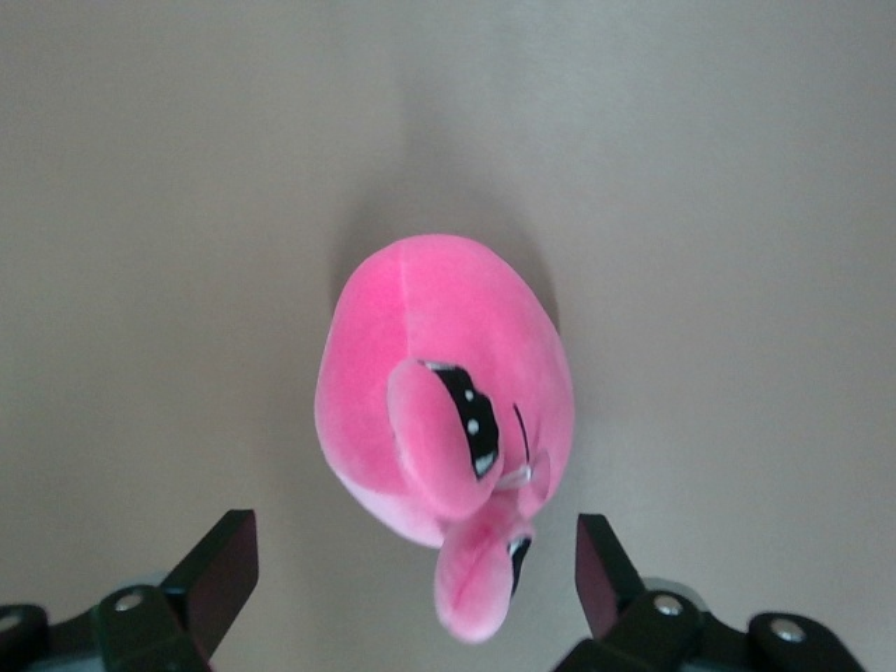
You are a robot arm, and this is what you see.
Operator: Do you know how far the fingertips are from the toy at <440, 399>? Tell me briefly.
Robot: 5.0 cm in a straight line.
